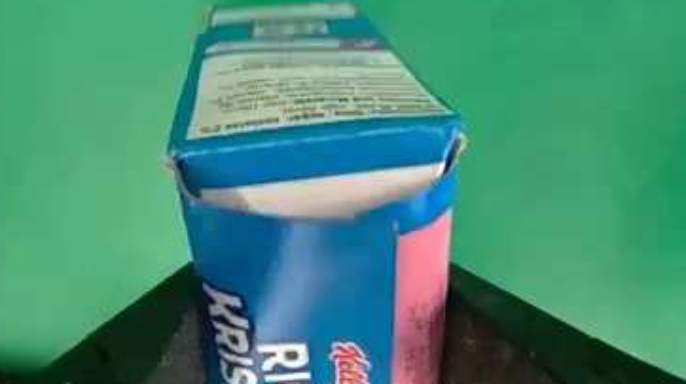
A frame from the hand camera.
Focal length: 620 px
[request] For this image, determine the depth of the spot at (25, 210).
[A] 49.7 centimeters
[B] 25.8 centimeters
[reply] [B] 25.8 centimeters
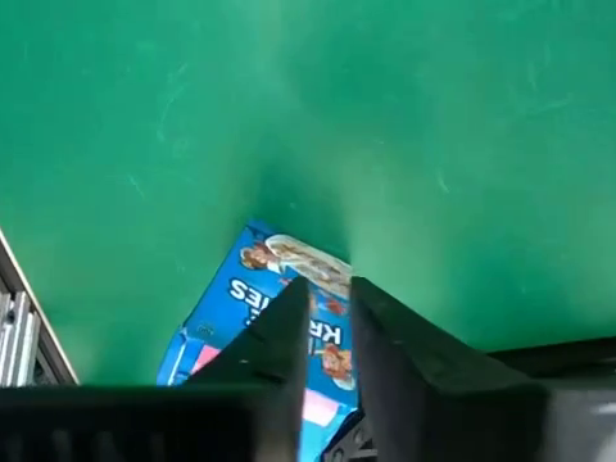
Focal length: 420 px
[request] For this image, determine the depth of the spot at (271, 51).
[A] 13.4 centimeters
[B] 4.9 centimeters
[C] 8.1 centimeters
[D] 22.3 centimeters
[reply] [D] 22.3 centimeters
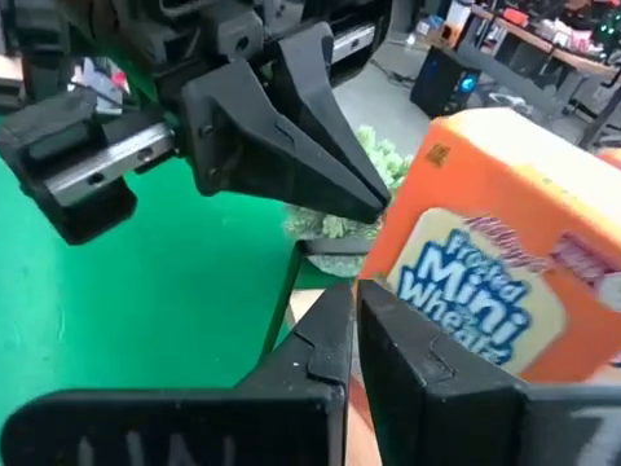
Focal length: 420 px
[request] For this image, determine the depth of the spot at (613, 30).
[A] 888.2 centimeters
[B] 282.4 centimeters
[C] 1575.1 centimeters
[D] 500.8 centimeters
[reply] [B] 282.4 centimeters
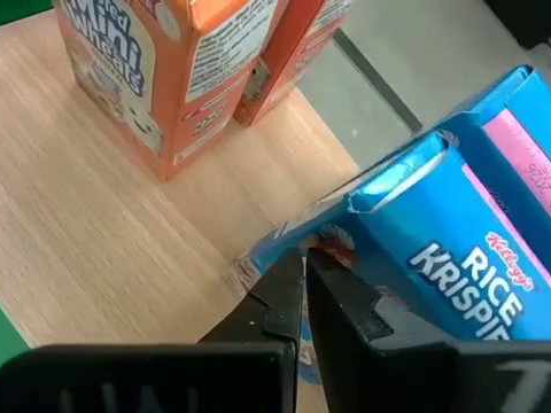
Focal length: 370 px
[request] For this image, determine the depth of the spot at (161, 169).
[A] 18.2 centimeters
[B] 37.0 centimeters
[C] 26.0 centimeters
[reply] [A] 18.2 centimeters
